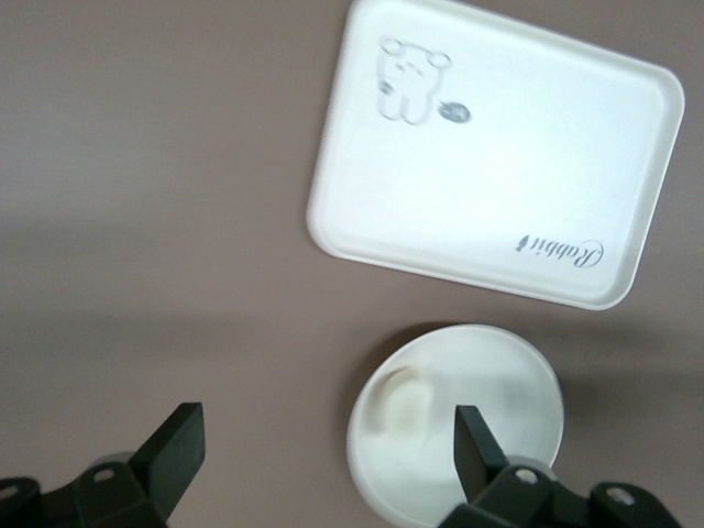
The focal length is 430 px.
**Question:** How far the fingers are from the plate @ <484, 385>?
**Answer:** 10.7 inches

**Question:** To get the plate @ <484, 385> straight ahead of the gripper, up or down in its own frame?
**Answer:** down

